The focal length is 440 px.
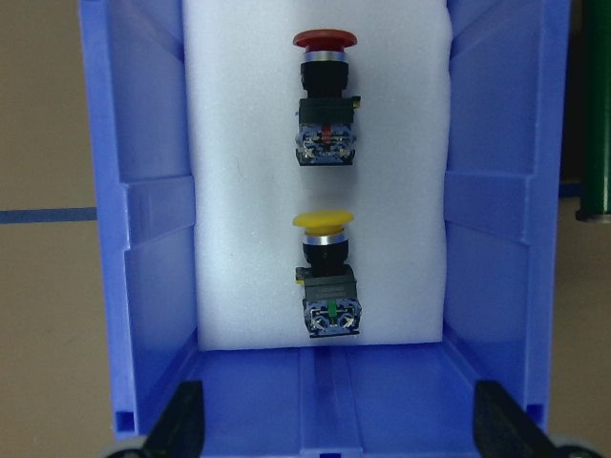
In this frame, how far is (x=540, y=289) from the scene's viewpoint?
0.197 metres

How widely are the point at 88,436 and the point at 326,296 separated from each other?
237 millimetres

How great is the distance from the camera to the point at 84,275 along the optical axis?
337 millimetres

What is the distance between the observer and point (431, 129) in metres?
0.295

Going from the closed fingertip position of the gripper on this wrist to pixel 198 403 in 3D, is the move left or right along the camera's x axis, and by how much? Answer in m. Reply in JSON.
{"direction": "left", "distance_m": 0.047}

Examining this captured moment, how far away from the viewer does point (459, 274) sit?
281mm

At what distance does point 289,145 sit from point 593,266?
0.814 ft

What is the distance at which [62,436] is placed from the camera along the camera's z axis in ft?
1.161

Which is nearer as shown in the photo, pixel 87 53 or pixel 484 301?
pixel 87 53

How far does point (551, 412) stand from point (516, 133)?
0.260 metres

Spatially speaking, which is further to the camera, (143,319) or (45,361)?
(45,361)

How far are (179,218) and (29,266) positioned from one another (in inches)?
6.05

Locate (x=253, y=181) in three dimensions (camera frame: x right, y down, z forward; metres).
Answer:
(-0.037, -0.033, 0.300)

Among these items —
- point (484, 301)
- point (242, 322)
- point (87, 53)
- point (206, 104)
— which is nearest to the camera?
point (87, 53)

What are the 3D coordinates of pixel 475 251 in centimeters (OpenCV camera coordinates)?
(9.6, 1.2, 25.4)

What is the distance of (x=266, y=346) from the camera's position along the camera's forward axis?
1.027 ft

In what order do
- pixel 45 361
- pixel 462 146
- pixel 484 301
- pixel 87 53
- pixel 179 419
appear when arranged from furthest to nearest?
1. pixel 45 361
2. pixel 462 146
3. pixel 484 301
4. pixel 87 53
5. pixel 179 419

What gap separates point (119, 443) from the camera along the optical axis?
0.679ft

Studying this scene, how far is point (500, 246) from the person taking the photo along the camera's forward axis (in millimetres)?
223

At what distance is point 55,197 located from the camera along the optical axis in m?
0.328

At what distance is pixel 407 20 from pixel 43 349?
1.178 feet

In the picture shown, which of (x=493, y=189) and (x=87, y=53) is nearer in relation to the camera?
(x=87, y=53)

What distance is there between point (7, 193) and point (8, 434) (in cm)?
19.5

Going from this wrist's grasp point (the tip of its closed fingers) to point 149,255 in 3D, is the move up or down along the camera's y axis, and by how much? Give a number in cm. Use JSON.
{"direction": "up", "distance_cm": 4.5}

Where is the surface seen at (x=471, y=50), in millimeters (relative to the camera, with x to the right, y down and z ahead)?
(94, -104, 255)

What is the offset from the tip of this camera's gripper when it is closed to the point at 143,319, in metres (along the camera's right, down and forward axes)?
(-0.093, -0.014, 0.057)

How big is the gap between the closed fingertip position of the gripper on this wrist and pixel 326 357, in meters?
0.144
